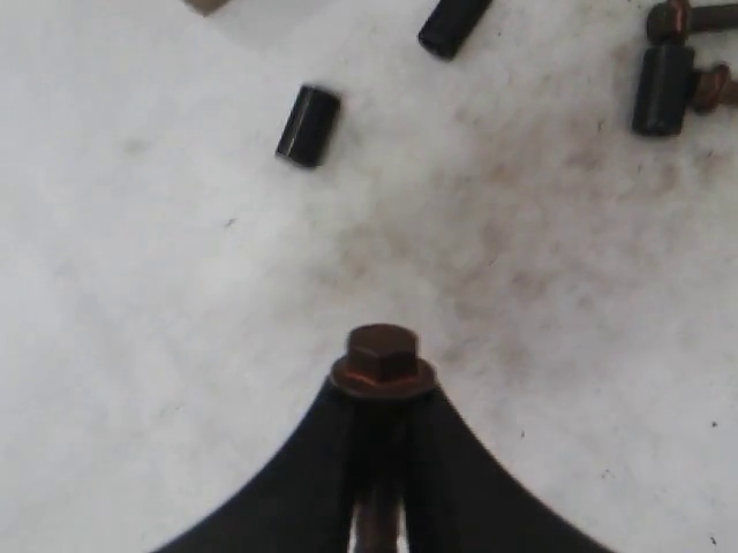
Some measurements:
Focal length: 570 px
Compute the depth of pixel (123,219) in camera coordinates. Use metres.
Approximately 0.272 m.
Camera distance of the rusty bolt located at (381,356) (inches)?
4.0 in, roughly.
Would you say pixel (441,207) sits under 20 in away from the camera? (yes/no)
Yes
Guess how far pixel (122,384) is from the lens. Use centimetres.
The depth is 26.6 cm.
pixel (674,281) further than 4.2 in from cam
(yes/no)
Yes
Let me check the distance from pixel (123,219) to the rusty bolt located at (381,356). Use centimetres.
Roughly 21.0 cm in a straight line.
